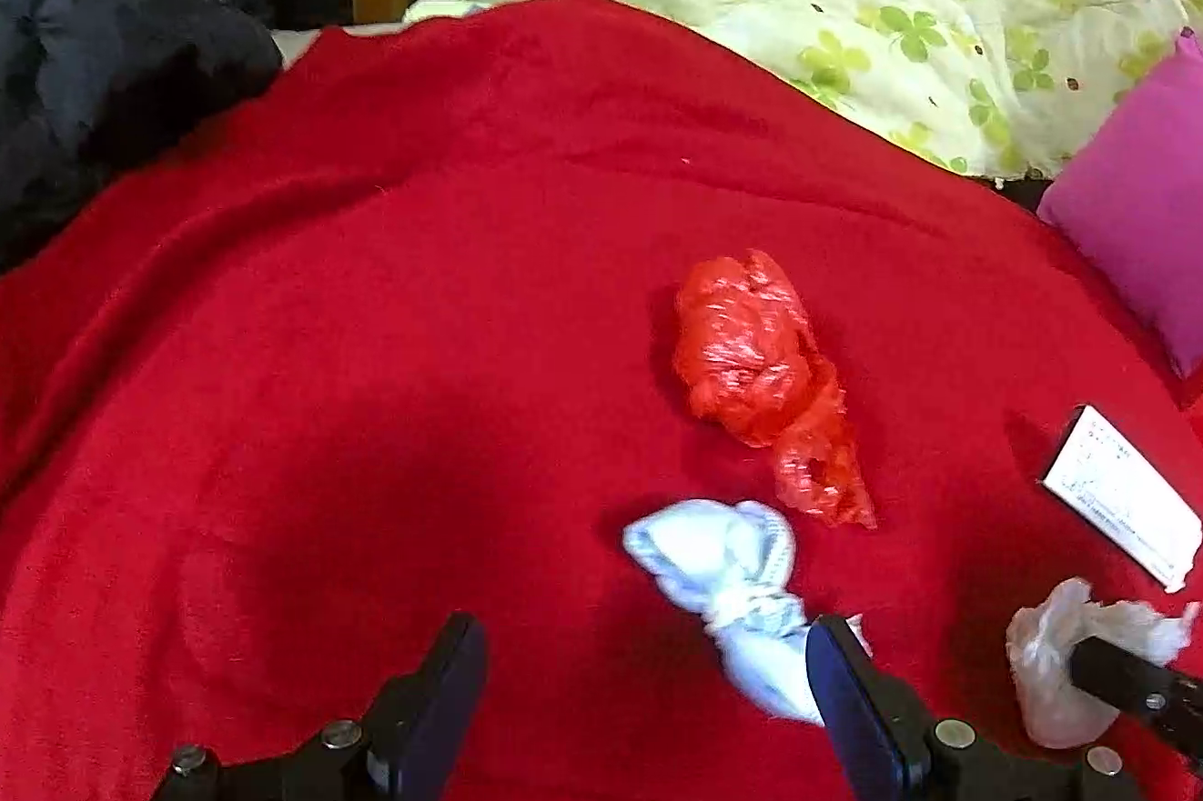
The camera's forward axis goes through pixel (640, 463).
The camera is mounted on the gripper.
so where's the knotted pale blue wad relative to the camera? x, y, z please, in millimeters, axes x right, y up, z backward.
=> (24, -29, -168)
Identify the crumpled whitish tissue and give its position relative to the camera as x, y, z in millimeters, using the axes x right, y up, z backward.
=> (144, -60, -144)
